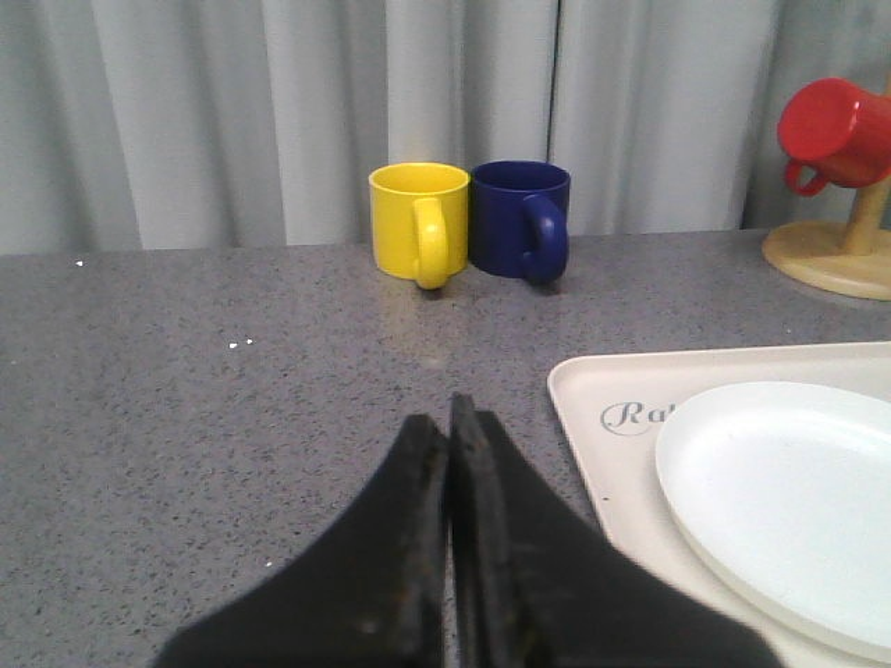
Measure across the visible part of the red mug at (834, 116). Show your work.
Real size ≈ 8.0 cm
Edge pixels: (834, 78), (834, 183)
Size in pixels = 183 − 78 = 105 px
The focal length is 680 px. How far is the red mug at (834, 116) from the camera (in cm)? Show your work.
Depth = focal length × real size ÷ size in pixels = 680 × 8.0 ÷ 105 = 51.8 cm
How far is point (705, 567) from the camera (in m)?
0.328
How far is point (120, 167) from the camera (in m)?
0.648
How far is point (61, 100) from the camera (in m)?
0.629
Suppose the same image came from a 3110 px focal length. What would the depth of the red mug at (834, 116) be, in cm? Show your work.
Depth = focal length × real size ÷ size in pixels = 3110 × 8.0 ÷ 105 = 237.0 cm
